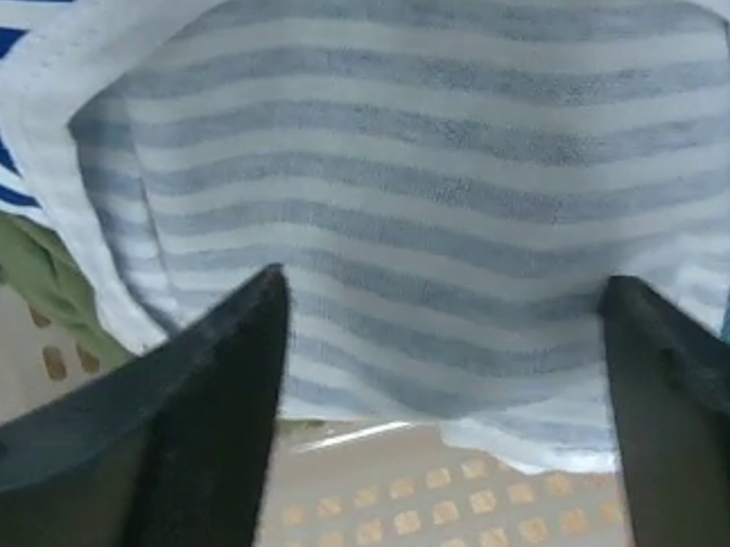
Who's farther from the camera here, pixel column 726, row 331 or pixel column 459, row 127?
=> pixel column 726, row 331
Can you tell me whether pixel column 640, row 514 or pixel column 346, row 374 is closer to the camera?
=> pixel column 640, row 514
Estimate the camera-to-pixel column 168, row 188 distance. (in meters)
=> 0.154 m
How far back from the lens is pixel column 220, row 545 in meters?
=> 0.110 m
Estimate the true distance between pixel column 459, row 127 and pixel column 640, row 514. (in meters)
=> 0.062 m
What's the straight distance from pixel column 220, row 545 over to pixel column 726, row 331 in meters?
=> 0.146 m
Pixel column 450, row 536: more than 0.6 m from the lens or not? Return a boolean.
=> false
